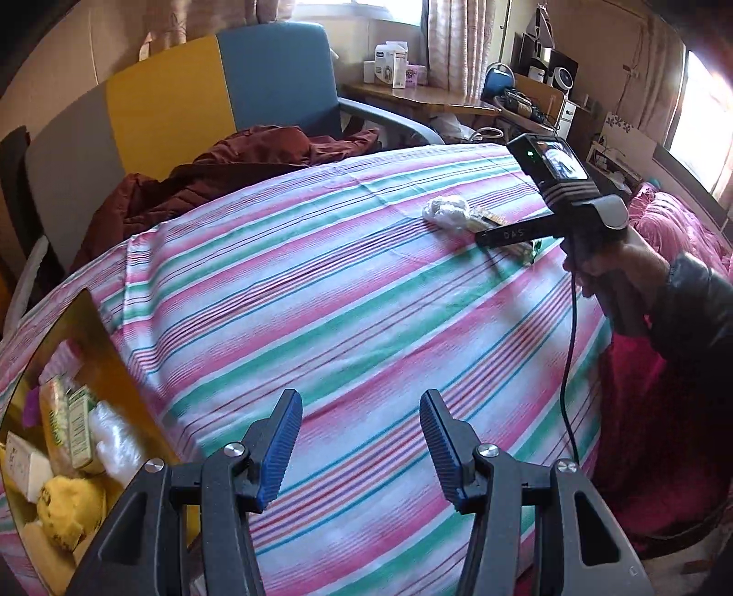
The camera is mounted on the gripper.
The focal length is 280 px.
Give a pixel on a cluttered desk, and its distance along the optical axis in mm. (435, 98), 816 millimeters
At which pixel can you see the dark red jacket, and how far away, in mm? (238, 160), 436 millimeters
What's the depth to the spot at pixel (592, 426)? 178 millimeters.
